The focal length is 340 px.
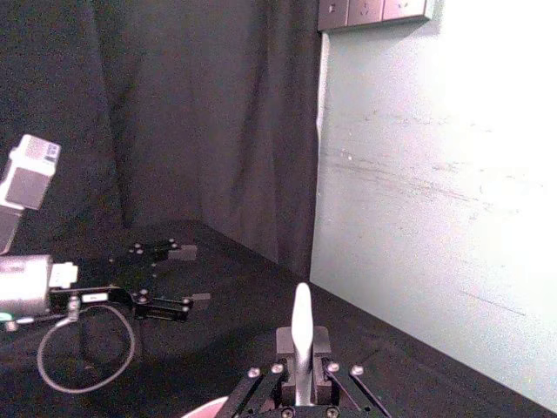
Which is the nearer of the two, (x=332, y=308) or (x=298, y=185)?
(x=332, y=308)

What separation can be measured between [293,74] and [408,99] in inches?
11.30

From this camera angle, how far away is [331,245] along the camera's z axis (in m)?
0.965

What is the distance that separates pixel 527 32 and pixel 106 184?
0.852 m

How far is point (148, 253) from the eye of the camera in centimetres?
39.5

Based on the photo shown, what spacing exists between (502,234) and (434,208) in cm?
13.6

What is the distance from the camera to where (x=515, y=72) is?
592mm

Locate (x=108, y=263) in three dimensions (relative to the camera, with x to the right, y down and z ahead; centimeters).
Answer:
(-18.2, 5.8, 36.6)

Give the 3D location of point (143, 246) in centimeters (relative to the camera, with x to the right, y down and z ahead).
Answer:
(-15.9, 4.3, 40.3)

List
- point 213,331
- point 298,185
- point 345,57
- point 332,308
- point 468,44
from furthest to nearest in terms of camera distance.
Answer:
point 298,185 > point 345,57 > point 468,44 > point 332,308 > point 213,331

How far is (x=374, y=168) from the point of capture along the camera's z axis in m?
0.826

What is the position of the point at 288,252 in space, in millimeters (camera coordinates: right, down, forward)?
(31, 124, 988)

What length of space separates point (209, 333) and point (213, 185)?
1.609ft

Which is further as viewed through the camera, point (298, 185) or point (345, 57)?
point (298, 185)

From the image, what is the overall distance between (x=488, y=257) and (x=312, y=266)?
485 mm

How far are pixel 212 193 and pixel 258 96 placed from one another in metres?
0.274

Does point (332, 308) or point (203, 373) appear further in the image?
point (332, 308)

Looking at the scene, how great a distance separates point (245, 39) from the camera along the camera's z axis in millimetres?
795

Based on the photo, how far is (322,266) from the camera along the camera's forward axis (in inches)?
39.42

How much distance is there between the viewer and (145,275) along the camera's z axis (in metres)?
0.365

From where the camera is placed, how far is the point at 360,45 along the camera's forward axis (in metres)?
0.797

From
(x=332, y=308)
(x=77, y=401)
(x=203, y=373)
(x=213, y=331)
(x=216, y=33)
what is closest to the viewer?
(x=77, y=401)

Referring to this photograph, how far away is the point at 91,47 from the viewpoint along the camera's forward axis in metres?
0.651
